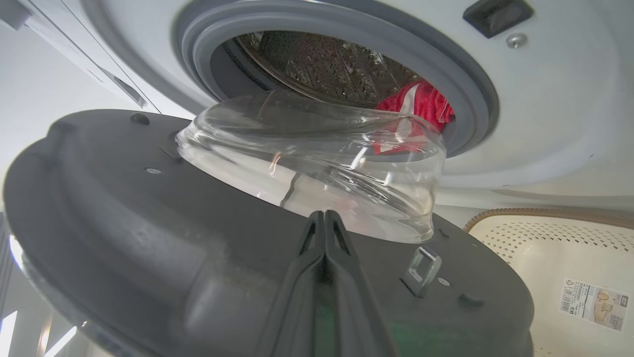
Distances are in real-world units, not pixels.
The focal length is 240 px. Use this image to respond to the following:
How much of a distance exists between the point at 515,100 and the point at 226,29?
204 mm

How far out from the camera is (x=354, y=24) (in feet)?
0.434

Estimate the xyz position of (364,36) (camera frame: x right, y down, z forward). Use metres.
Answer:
(0.028, -0.081, 0.138)

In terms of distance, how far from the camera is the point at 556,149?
0.643ft

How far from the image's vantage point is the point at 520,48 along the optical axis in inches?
4.50

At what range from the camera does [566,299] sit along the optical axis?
1.232 feet

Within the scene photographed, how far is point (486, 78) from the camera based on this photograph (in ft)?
0.465

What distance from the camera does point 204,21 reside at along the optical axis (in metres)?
0.170

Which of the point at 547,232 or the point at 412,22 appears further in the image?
the point at 547,232

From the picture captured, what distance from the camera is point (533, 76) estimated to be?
5.06 inches

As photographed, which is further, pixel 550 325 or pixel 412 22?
pixel 550 325

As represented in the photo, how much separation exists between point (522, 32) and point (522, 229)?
382 millimetres

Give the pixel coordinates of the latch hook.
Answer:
(420, 269)

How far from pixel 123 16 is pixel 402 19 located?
216mm

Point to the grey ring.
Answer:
(470,98)

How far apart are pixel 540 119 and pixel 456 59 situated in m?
0.089

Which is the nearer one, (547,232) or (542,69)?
(542,69)

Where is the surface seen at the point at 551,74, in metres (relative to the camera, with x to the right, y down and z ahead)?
(0.126, -0.055, 0.123)

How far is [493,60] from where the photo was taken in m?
0.128
